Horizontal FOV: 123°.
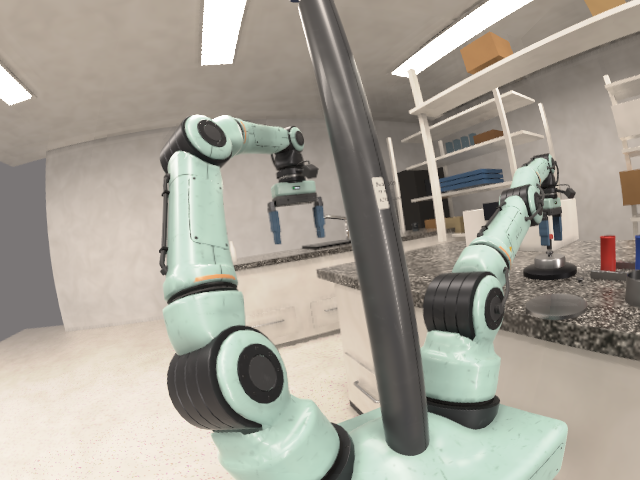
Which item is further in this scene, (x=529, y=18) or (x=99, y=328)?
(x=99, y=328)

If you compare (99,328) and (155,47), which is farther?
(99,328)

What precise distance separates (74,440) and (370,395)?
1990 mm

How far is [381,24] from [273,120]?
2996 mm

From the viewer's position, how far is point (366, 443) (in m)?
0.288

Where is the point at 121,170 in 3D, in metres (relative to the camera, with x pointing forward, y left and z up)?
(4.210, 3.389, 1.187)

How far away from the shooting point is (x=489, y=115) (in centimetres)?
315.2

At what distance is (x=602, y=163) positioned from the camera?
9.404 ft

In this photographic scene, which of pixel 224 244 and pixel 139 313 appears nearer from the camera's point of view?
pixel 224 244

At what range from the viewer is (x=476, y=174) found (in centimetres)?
311.8

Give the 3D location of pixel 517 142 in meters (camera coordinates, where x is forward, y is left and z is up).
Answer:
(2.831, -2.316, 1.144)

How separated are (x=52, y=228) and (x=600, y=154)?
29.202 feet

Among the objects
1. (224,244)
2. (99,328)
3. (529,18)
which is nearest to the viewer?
(224,244)

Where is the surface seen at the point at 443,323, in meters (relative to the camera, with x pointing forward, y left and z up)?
(0.385, -0.175, -0.118)

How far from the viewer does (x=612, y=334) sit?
320 mm

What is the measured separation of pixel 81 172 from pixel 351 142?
5640mm

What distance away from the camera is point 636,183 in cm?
137.3

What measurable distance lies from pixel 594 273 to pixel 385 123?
6.121 meters

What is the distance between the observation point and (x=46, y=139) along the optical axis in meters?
3.239

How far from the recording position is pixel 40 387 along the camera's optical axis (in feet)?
5.818

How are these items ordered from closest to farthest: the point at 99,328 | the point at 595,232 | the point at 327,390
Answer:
the point at 327,390 → the point at 595,232 → the point at 99,328

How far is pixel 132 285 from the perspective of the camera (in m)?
4.283

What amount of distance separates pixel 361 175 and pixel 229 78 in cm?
394.0
